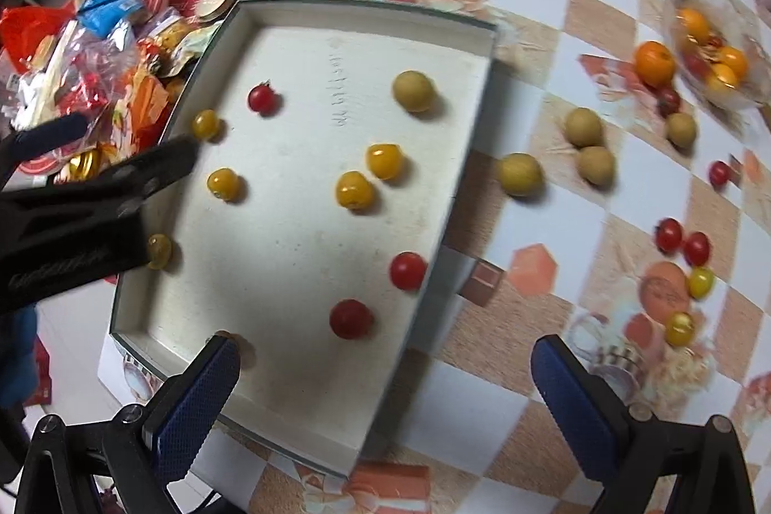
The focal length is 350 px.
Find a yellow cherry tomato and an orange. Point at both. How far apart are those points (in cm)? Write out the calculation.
Yellow cherry tomato: pixel (384, 159), depth ≈ 19.4 cm
Orange: pixel (654, 64), depth ≈ 16.8 cm
Difference in the image plane ≈ 20.9 cm
Depth difference = 19.4 − 16.8 = 2.6 cm
Distance = √(difference in the image plane² + depth difference²) = √(20.9² + 2.6²) = 21.1 cm
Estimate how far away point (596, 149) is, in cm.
17.5
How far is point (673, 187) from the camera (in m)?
0.180
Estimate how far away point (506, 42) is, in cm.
21.2
